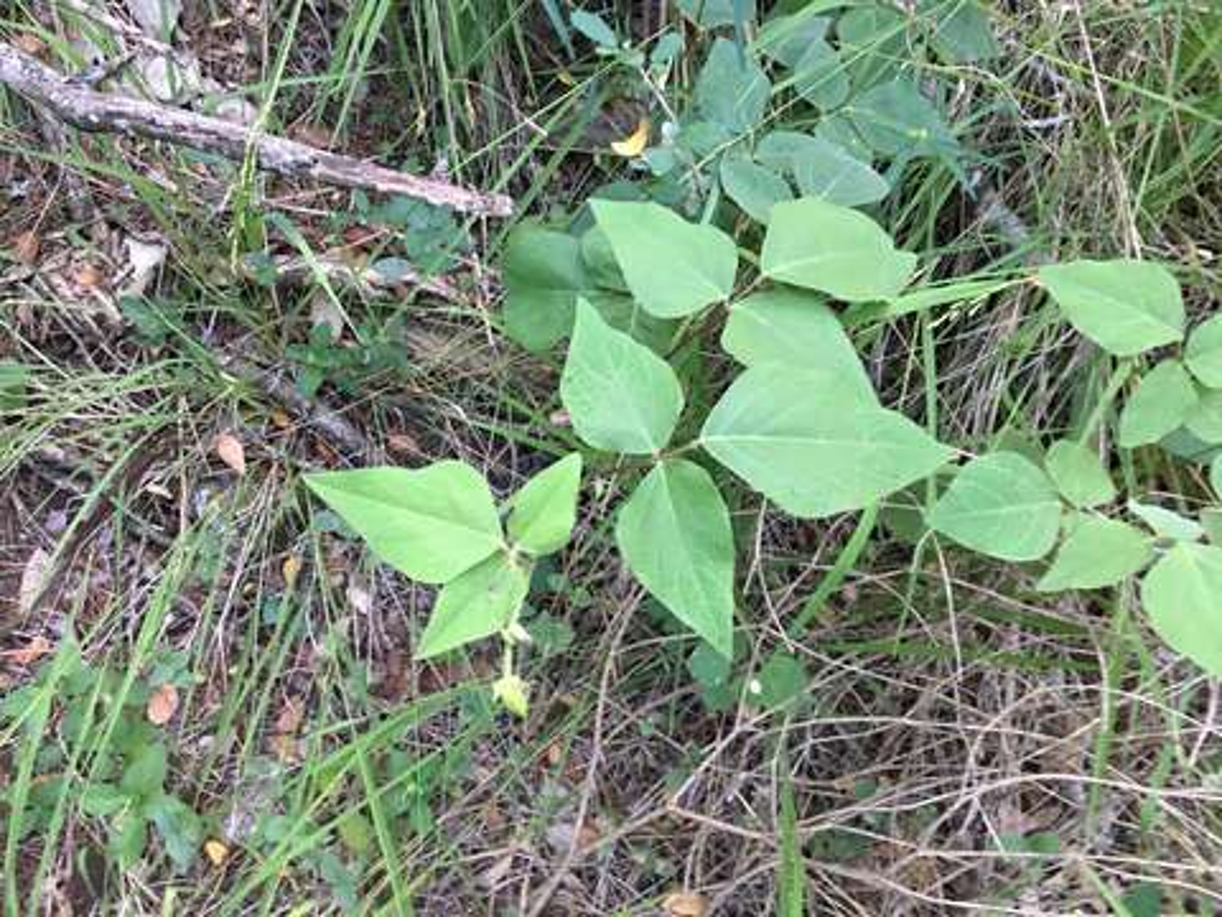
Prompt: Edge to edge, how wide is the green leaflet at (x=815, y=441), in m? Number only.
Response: 0.043

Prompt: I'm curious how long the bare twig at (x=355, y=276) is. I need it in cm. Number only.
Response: 9.2

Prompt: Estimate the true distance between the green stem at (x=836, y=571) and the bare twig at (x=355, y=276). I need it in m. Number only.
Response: 0.238

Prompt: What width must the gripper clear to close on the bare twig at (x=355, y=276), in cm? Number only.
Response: 0.9

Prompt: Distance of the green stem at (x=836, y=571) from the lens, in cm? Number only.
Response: 65.7

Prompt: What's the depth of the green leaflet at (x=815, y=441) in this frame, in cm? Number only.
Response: 55.8

